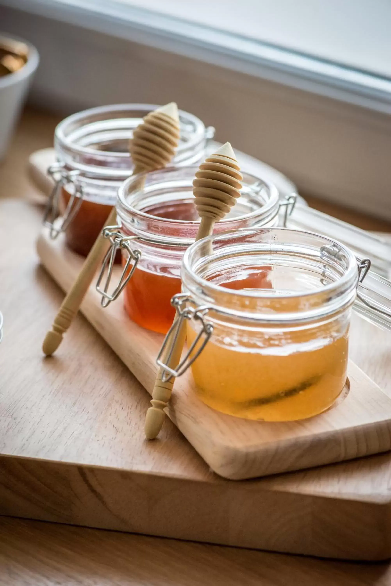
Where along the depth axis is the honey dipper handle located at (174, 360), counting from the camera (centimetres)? Around 54cm.
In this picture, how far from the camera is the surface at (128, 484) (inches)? Around 21in.
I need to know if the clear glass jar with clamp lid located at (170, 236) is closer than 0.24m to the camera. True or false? False.
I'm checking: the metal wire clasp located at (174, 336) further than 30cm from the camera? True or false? True.
